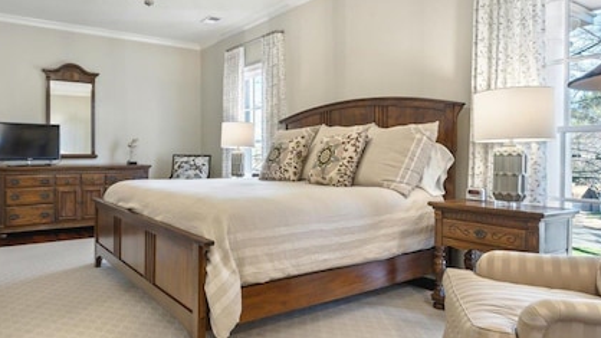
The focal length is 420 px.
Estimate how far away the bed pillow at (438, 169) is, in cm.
323.8
